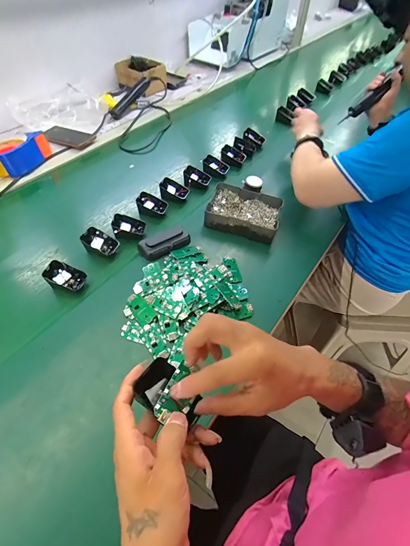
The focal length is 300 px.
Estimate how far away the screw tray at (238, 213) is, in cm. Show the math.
Endpoints: (207, 204), (279, 224)
Actual size ≈ 17.0 cm
Apparent size = sqrt((279 - 207)^2 + (224 - 204)^2) = 75 px
Distance from the camera = focal length * actual size / apparent size = 300 * 17.0 / 75 = 68.0 cm
